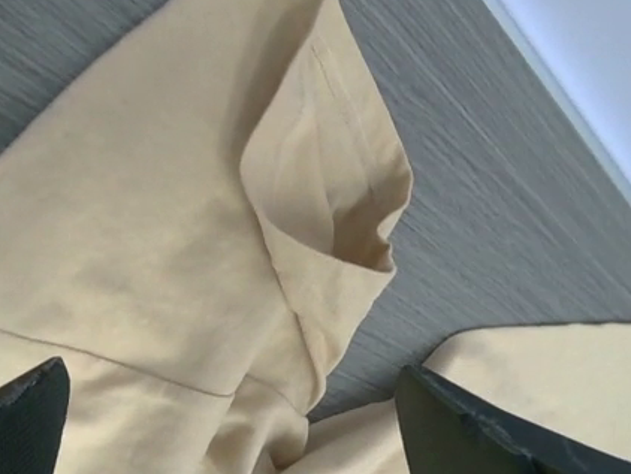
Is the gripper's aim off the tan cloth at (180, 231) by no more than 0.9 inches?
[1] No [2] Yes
1
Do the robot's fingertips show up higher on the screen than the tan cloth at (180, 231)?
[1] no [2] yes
1
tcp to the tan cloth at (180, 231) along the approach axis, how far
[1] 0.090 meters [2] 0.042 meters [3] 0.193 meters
1
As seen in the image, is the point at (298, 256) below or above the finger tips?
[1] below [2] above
2
